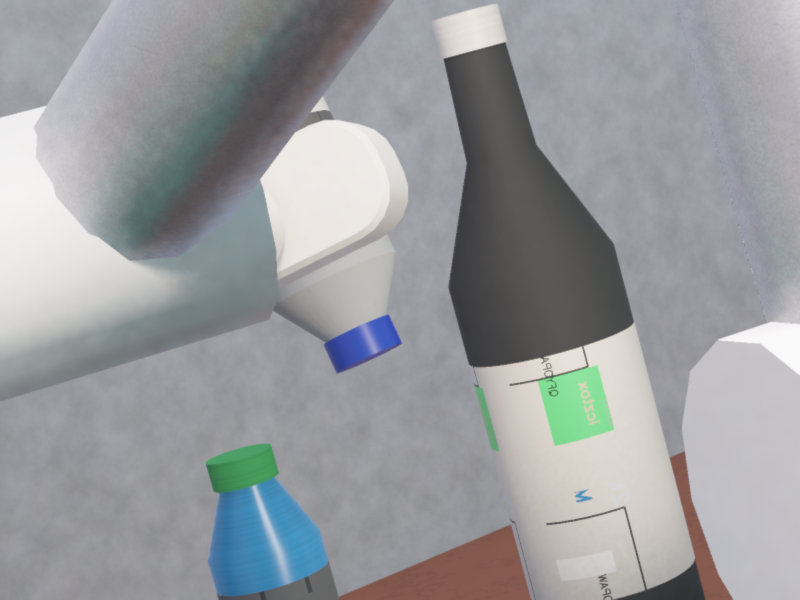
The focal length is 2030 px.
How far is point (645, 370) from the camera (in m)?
0.898
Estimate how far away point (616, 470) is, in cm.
87.5
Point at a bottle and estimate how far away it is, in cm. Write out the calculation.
Position in the image: (555, 353)
Edge pixels: (462, 337), (626, 294)
Size in pixels = sqrt((626 - 462)^2 + (337 - 294)^2) = 170 px
True size ≈ 7.4 cm
Distance = focal length * true size / size in pixels = 2030 * 7.4 / 170 = 88.4 cm
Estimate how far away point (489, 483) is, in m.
3.967
